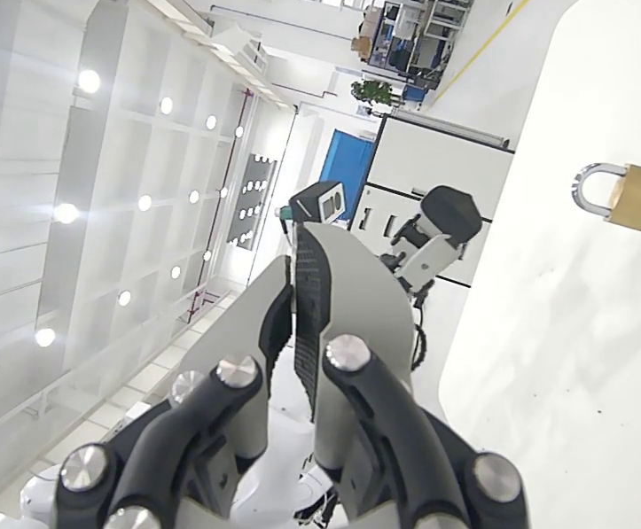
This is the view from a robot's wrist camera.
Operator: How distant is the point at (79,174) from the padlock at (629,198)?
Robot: 441.7cm
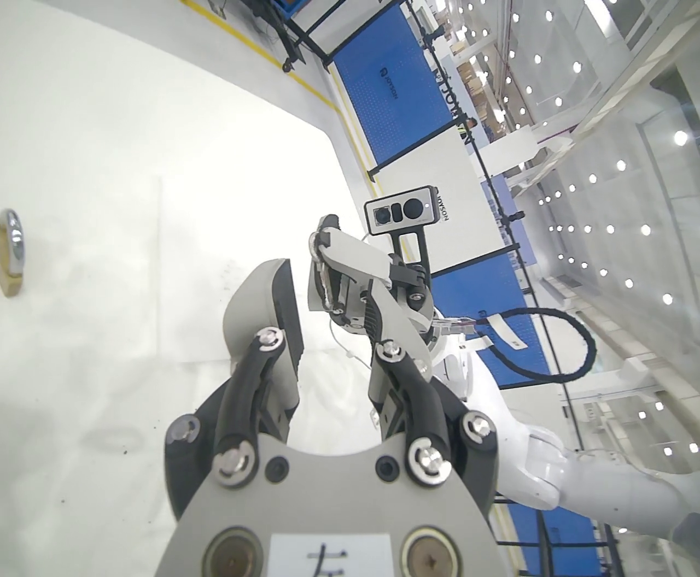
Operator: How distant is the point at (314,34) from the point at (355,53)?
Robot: 50.7cm
